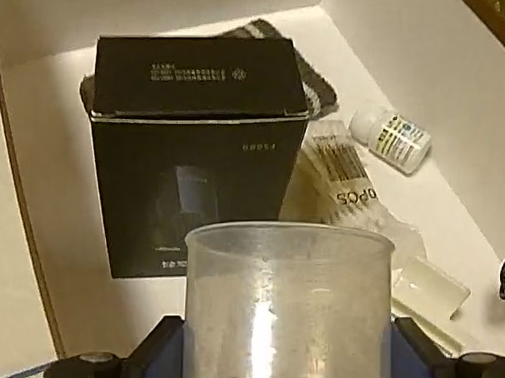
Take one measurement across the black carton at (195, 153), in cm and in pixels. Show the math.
Physical span ≈ 7.6 cm
Endpoints: (94, 158), (298, 149)
Span in pixels = √((298 - 94)² + (158 - 149)²) = 204 px
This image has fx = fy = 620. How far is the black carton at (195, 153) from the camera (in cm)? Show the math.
Depth = focal length × physical span / span in pixels = 620 × 7.6 / 204 = 23.1 cm
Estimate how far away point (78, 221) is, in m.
0.317
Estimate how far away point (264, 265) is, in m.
0.136
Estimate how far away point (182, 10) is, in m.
0.407
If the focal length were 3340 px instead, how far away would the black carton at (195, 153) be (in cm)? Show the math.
Depth = focal length × physical span / span in pixels = 3340 × 7.6 / 204 = 124.4 cm
